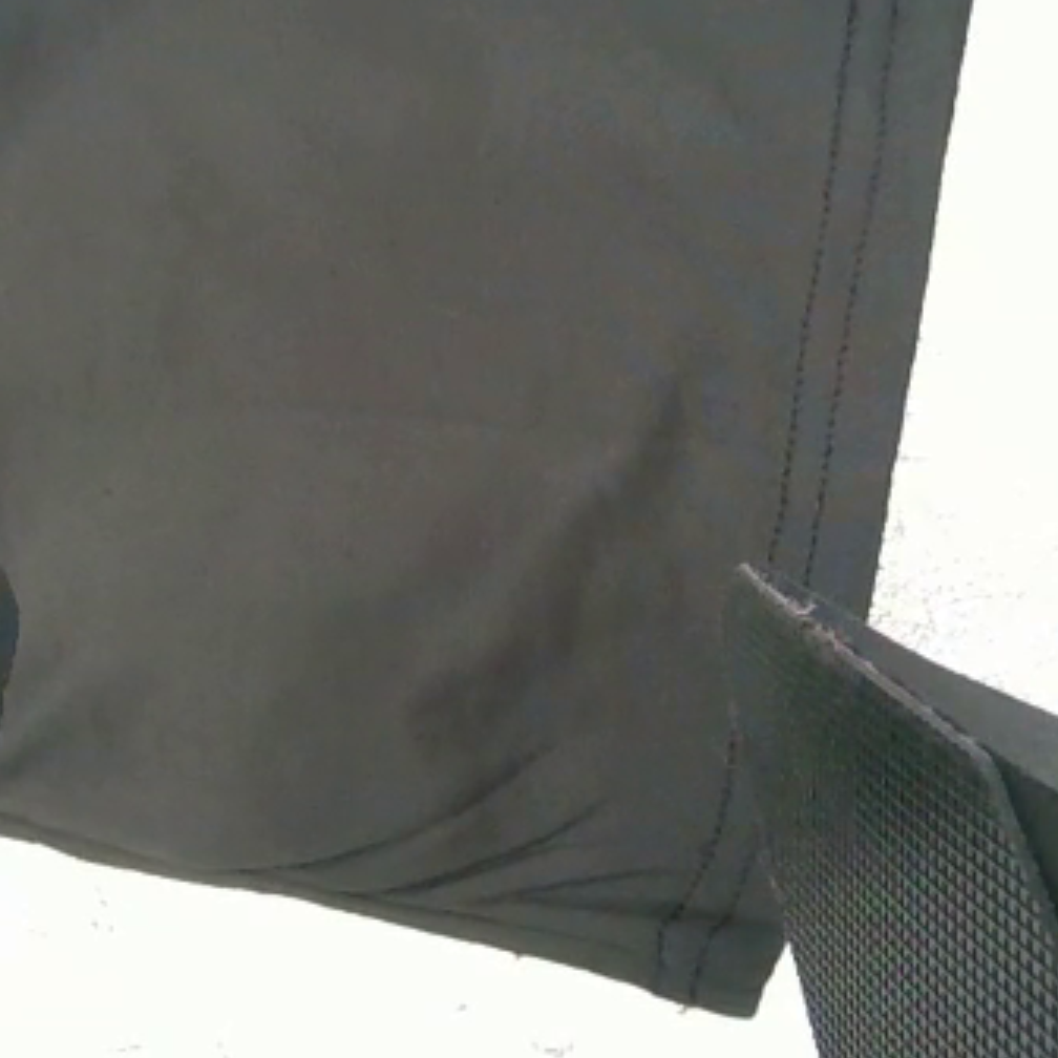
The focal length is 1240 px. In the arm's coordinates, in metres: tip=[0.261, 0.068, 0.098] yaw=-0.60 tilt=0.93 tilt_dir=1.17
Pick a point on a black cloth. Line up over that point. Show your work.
Black cloth: pixel (272, 155)
Going straight down, the gripper lands at: (491, 550)
Gap right in the picture ≈ -0.043 m
Gap up in the picture ≈ 0.077 m
Picture right, in the arm's axes = (cos(yaw), sin(yaw)) = (cos(-0.60), sin(-0.60)) = (0.825, -0.565)
Picture up, in the arm's axes = (-sin(yaw), cos(yaw)) = (0.565, 0.825)
Move = gap right × picture right + gap up × picture up = -0.043 × (0.825, -0.565) + 0.077 × (0.565, 0.825) = (0.008, 0.088) m
Goal = tip + move = (0.261, 0.068) + (0.008, 0.088) = (0.269, 0.156) m
Length of the move = √(0.008² + 0.088²) = 0.088 m
Lined up to begin with (within 0.02 m)? 0.088 ≥ 0.02, so no
